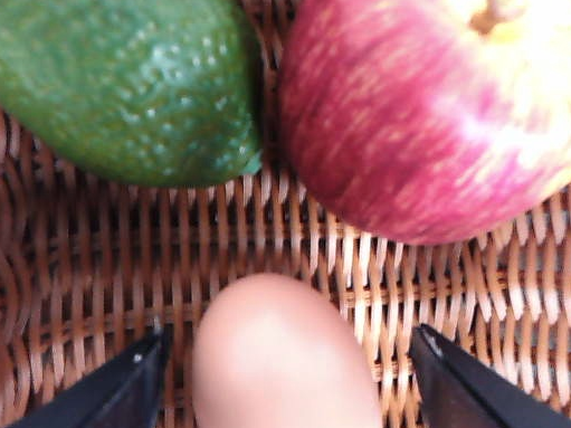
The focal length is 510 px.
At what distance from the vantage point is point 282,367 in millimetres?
108

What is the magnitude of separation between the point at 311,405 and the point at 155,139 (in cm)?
6.4

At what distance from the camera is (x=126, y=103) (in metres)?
0.095

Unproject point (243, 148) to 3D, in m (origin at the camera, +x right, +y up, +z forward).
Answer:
(-0.010, 0.015, 0.114)

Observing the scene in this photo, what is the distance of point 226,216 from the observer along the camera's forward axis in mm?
146

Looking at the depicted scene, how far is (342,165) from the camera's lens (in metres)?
0.098

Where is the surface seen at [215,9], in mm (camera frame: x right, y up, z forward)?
(-13, 39, 98)

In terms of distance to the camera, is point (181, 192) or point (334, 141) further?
point (181, 192)

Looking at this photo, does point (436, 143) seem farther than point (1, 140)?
No

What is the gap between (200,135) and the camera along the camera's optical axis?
0.105 meters

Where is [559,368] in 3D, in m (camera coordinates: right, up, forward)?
(0.074, -0.042, 0.137)

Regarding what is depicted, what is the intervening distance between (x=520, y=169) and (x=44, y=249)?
0.116m

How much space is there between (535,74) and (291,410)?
79 millimetres

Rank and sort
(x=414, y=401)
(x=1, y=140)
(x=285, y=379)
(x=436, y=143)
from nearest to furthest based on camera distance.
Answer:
(x=436, y=143) < (x=285, y=379) < (x=1, y=140) < (x=414, y=401)

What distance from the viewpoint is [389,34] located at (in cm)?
8.3

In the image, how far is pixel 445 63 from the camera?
0.081 meters

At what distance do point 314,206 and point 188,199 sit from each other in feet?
0.120

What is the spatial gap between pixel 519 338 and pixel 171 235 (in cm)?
10.5

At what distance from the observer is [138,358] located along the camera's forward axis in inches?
4.21

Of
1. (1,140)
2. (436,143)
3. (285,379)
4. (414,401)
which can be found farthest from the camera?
(414,401)

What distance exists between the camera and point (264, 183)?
0.483 ft

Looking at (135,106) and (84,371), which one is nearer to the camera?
(135,106)

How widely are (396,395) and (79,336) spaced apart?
0.306ft
